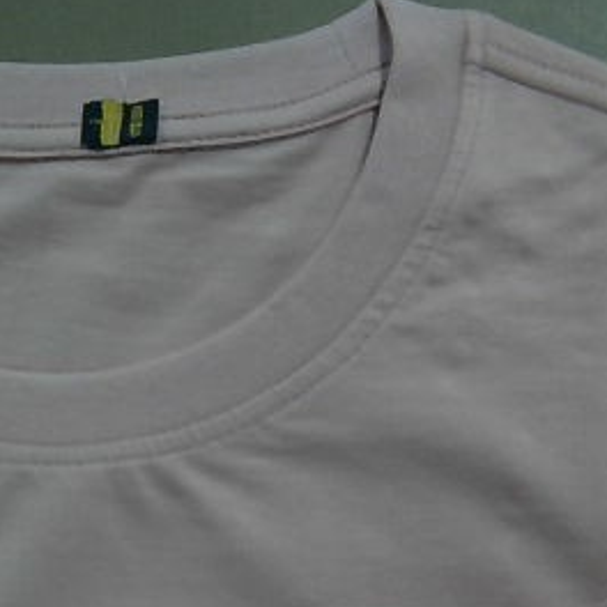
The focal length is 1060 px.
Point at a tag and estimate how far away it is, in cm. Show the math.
Position in the image: (116, 123)
Edges: (81, 124), (157, 124)
Apparent size = 157 - 81 = 76 px
Actual size ≈ 1.7 cm
Distance from the camera = focal length * actual size / apparent size = 1060 * 1.7 / 76 = 23.7 cm
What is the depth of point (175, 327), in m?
0.229
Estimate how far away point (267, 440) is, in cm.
22.0
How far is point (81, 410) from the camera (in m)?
0.227
